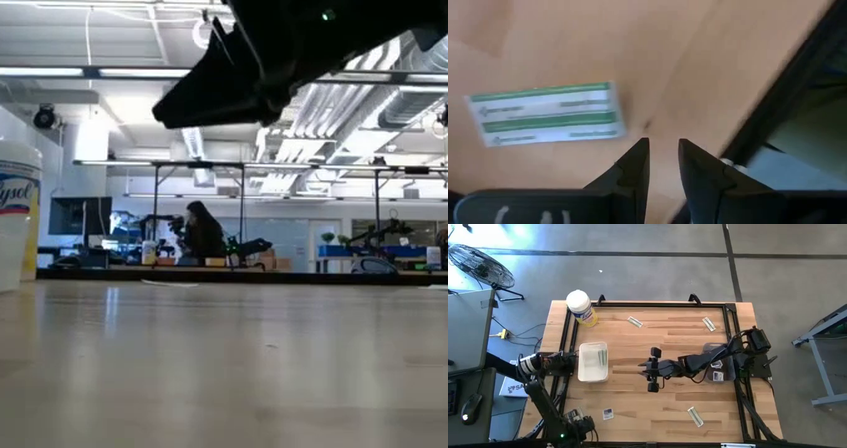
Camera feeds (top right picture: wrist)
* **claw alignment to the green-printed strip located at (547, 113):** left: 7 cm, up: 2 cm
